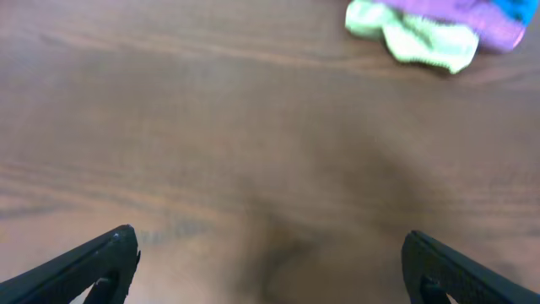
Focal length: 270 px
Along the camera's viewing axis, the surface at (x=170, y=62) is 28.8 centimetres out.
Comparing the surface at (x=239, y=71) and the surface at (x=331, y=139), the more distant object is the surface at (x=239, y=71).
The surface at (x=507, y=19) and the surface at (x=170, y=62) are 34.5 centimetres apart.
